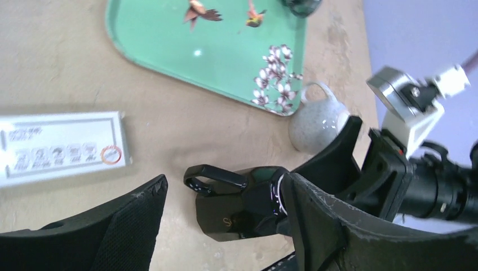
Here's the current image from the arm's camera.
Q1. Would it be wrong to say the gripper is to the right of the white speckled mug in the wrist camera image?
a. yes
b. no
A1. a.

Q2. If a robot mixed up left and right and fetched what it thought was the right one of the white speckled mug and the black handle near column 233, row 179 in this image, which would it bring, the black handle or the white speckled mug?
a. the white speckled mug
b. the black handle
A2. b.

Q3. Pulled directly away from the camera, would the white speckled mug lead the way ahead of the black handle?
a. yes
b. no
A3. a.

